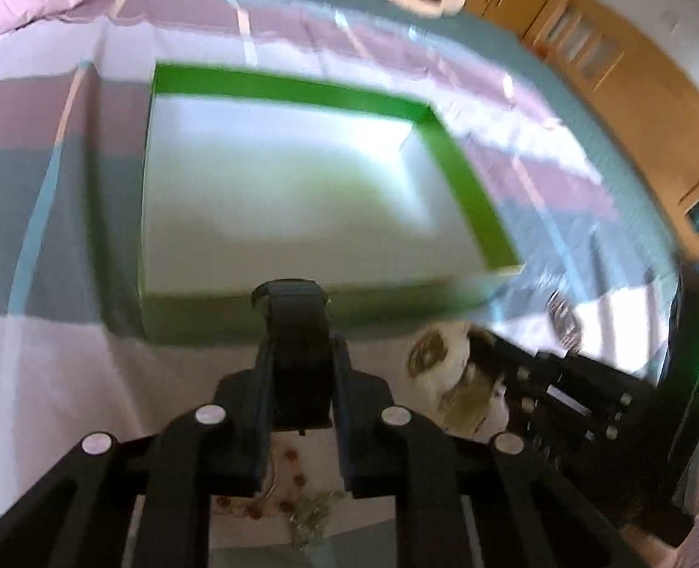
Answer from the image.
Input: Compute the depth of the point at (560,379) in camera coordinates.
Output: ~19.6cm
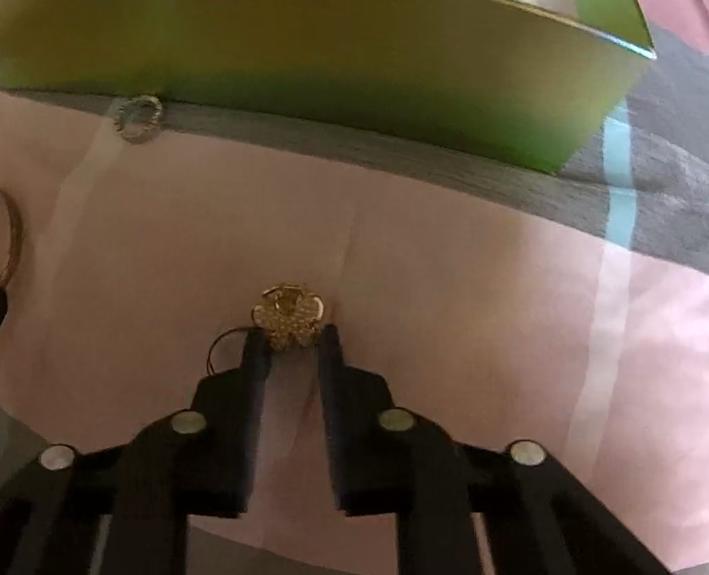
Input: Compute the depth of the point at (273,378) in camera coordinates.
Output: ~13.2cm
